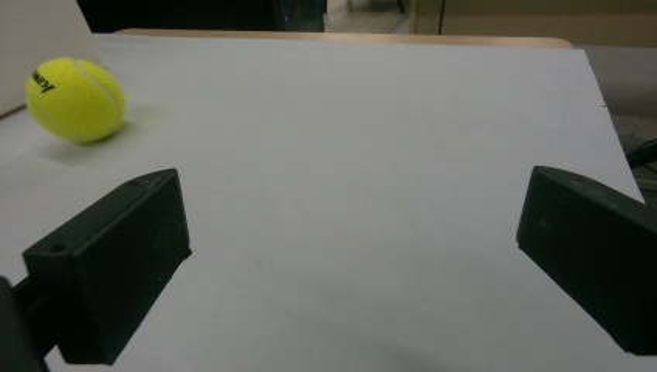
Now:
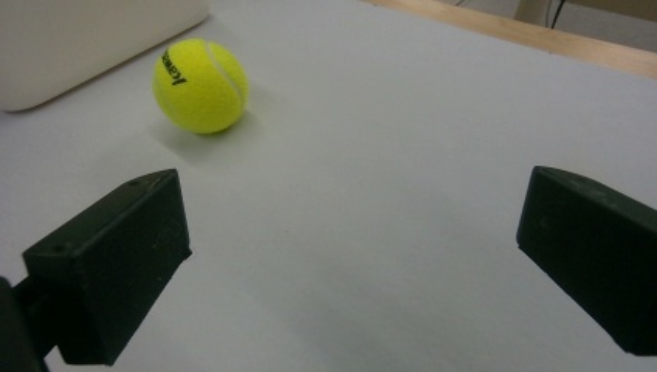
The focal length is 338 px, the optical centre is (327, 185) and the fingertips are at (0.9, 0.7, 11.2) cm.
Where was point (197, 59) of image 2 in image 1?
[64, 69]
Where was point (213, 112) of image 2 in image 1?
[86, 113]
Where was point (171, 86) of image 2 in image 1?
[40, 93]
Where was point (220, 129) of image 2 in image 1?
[102, 136]
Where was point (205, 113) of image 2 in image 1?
[79, 115]
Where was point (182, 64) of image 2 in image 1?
[49, 74]
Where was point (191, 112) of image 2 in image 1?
[64, 115]
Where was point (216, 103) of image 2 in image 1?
[88, 104]
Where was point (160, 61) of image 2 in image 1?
[31, 78]
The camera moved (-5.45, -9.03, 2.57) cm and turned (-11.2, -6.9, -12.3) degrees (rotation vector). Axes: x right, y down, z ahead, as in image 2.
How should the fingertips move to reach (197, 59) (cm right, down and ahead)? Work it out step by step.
Match in image 1: (64, 69)
Lens distortion: small
Corrected for the turn = (64, 69) rotated by (11.2, 6.9, 12.3) degrees = (138, -50)
Disparity in y = -50 - 59 = -109 px
Pixels from centre = -50 - 185 = -235 px
Depth = (focal length × move down - pixels from centre × move ahead) / disparity = (338 × (-9.03) - (-235) × 2.57) / (-109) = (-3052.14 - (-603.95)) / (-109) = -2448.19 / (-109) = 22.5 cm
Right of the camera = (x - centre x) × depth / focal length = (197 - 327) × 22.5 / 338 = -8.7 cm
Down from the camera = (y - centre y) × depth / focal length = (59 - 185) × 22.5 / 338 = -8.4 cm
Offset = (right, down, depth) - fingertips = (-8.7, -8.4, 22.5) - (0.9, 0.7, 11.2) = (-9.6, -9.1, 11.3) cm
Between the fingers? no
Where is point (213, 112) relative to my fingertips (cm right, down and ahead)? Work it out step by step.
Match in image 1: (86, 113)
Lens distortion: small
Corrected for the turn = (86, 113) rotated by (11.2, 6.9, 12.3) degrees = (155, 2)
Disparity in y = 2 - 112 = -110 px
Pixels from centre = 2 - 185 = -183 px
Depth = (focal length × move down - pixels from centre × move ahead) / disparity = (338 × (-9.03) - (-183) × 2.57) / (-110) = (-3052.14 - (-470.31)) / (-110) = -2581.83 / (-110) = 23.5 cm
Right of the camera = (x - centre x) × depth / focal length = (213 - 327) × 23.5 / 338 = -7.9 cm
Down from the camera = (y - centre y) × depth / focal length = (112 - 185) × 23.5 / 338 = -5.1 cm
Offset = (right, down, depth) - fingertips = (-7.9, -5.1, 23.5) - (0.9, 0.7, 11.2) = (-8.8, -5.8, 12.3) cm
Between the fingers? no
